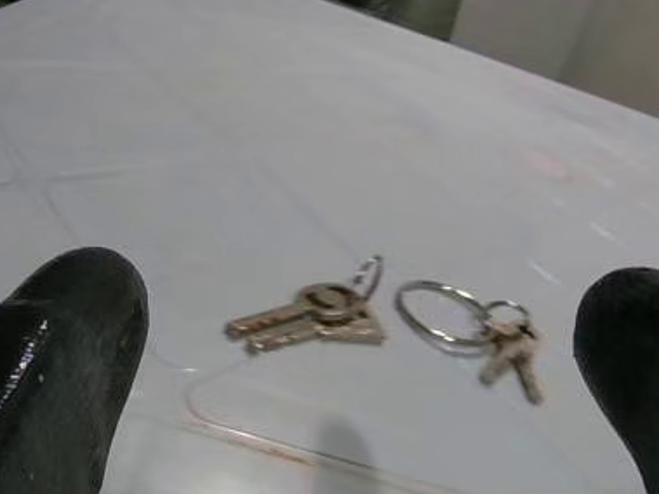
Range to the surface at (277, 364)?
0.22 meters

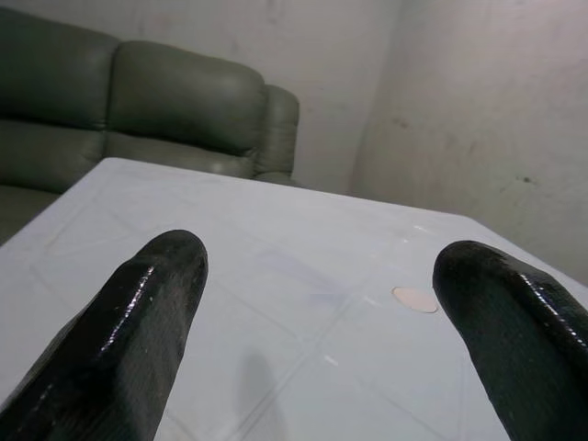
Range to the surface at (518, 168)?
0.94 meters

